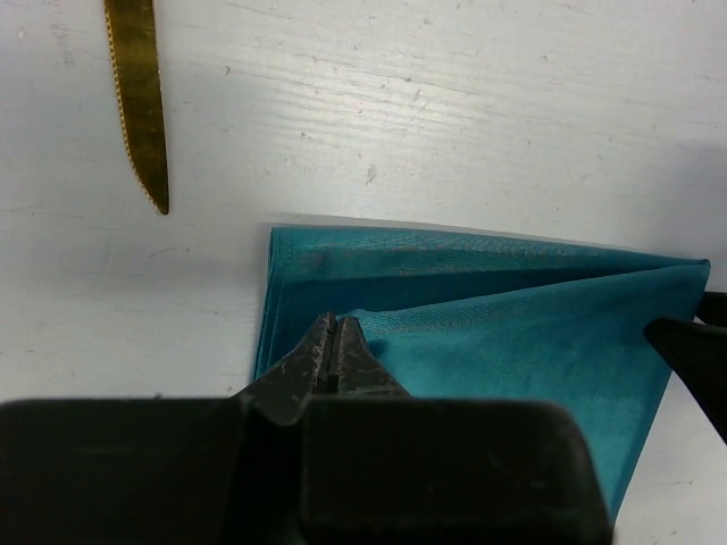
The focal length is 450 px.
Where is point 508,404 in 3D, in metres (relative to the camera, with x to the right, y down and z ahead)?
(0.012, 0.010, 0.035)

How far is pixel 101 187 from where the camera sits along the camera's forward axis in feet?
0.56

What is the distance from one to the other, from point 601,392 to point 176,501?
0.957ft

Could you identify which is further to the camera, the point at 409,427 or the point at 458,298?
the point at 458,298

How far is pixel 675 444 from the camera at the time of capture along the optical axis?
0.993 feet

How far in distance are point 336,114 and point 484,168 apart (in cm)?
7.3

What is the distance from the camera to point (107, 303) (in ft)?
0.60

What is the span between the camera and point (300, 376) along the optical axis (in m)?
0.09

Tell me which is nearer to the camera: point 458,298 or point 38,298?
point 38,298

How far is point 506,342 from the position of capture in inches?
9.35

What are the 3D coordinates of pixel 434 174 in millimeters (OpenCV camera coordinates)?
(36, -46, 199)

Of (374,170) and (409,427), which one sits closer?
(409,427)

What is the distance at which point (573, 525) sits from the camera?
0.03 metres

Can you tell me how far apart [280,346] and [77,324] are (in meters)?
0.09

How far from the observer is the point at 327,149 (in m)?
0.18

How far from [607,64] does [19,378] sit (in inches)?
11.51

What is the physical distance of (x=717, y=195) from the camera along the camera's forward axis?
24.1cm
